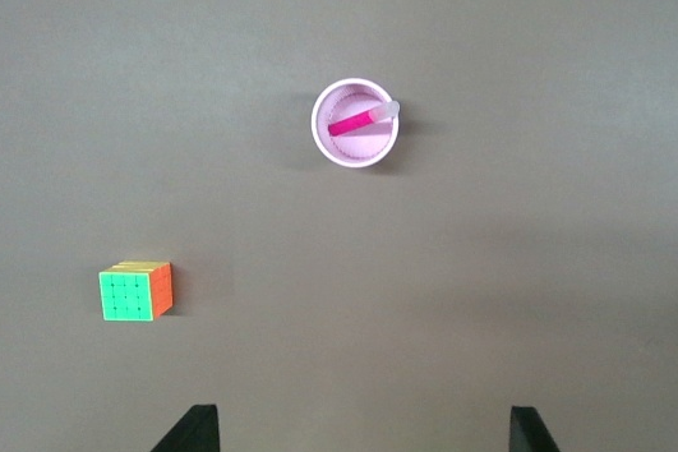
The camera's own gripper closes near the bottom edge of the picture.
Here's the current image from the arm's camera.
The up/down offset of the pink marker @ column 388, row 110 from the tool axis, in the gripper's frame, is 17 cm up.
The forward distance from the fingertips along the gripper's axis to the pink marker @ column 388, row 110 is 37 cm.
